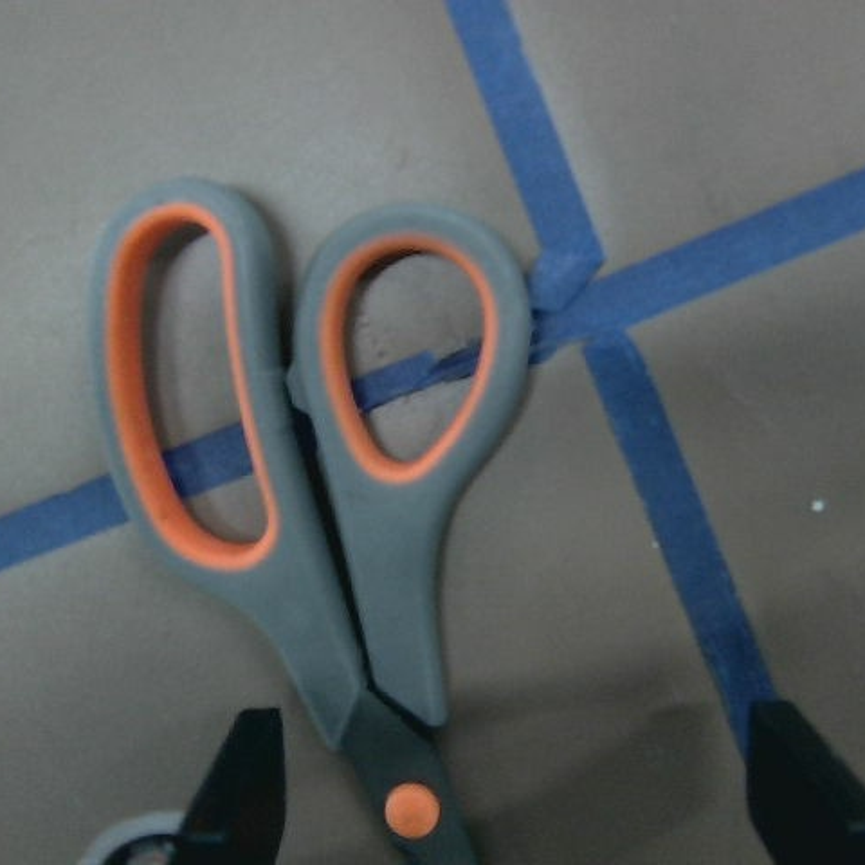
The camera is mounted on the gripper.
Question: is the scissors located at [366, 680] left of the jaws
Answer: yes

